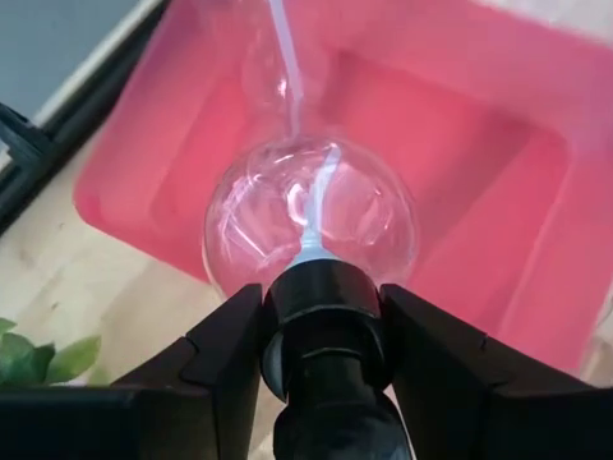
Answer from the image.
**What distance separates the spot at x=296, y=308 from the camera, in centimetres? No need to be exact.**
Depth: 8 centimetres.

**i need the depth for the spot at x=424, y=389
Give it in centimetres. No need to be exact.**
Around 8 centimetres.

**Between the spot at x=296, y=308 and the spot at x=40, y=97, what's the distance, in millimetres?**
It comes to 297 millimetres.

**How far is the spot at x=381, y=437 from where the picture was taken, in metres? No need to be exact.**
Looks like 0.06 metres.

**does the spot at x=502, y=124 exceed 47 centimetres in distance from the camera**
No

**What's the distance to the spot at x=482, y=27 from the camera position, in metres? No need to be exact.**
Approximately 0.22 metres.

